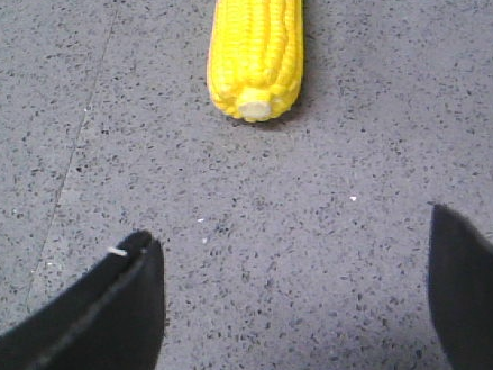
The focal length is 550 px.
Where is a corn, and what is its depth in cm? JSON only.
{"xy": [255, 56], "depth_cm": 27.5}
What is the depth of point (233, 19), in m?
0.291
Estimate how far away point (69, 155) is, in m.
0.294
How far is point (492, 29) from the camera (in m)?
0.343
